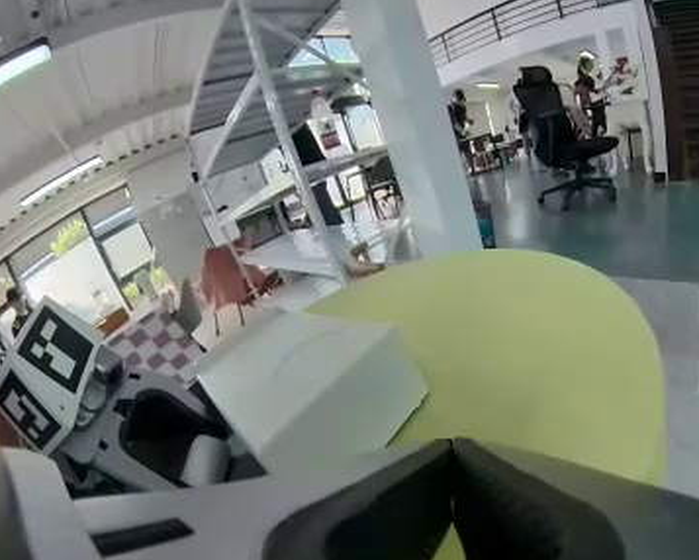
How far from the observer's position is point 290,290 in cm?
320.4

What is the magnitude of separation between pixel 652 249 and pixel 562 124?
1.287 m

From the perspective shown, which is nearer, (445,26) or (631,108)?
(631,108)

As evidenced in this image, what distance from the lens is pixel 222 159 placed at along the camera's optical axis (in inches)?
85.47

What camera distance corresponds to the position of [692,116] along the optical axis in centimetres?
134.9

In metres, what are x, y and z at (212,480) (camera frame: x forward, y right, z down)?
(0.238, -0.132, 0.170)

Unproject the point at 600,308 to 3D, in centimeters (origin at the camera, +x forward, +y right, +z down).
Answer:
(23.7, 26.0, 3.0)

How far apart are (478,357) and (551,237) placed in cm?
162.9

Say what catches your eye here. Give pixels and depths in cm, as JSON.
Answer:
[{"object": "white pillar", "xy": [394, 53], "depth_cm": 105.3}]

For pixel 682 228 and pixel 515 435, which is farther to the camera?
pixel 682 228

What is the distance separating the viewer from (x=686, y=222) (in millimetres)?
914

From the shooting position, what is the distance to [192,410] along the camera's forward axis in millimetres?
286

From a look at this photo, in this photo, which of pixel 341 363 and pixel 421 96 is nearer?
pixel 341 363

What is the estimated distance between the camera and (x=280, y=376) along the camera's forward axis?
0.251 metres

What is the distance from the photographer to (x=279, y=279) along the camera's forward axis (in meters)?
3.926

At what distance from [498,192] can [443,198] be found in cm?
227.3

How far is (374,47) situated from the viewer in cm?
110.0

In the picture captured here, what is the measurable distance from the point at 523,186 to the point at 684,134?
176.4 centimetres
